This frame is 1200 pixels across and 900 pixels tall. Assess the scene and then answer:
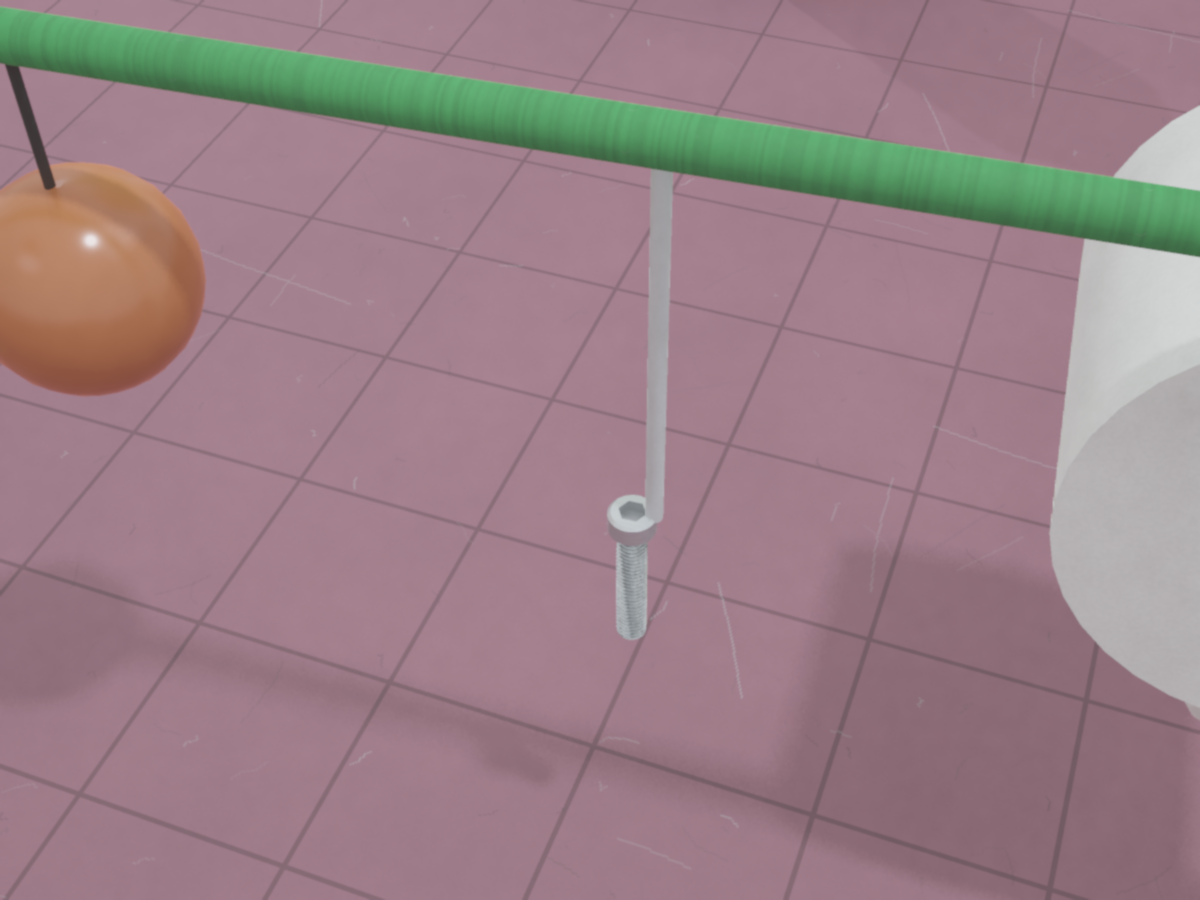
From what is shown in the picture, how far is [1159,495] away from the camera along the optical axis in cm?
24.8

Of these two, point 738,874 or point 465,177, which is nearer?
point 738,874

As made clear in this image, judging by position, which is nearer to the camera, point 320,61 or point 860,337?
point 320,61

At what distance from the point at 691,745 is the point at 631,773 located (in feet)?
0.05

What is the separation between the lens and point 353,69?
0.774 feet

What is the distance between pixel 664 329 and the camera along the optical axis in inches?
10.02

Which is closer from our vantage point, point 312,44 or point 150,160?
point 150,160

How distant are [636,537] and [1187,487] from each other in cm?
9.6

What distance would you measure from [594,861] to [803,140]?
0.19 meters

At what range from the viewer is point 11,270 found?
0.27 meters

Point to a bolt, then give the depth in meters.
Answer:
[631, 562], 0.295 meters

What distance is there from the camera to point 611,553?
1.374ft

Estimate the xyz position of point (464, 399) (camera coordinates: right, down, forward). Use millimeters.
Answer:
(-40, -15, 461)

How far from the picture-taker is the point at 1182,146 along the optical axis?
0.28 metres

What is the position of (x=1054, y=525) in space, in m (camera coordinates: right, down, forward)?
(0.075, 0.012, 0.258)

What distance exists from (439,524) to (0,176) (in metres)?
0.23

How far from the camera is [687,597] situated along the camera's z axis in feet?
1.34

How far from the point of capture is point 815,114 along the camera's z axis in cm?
56.4
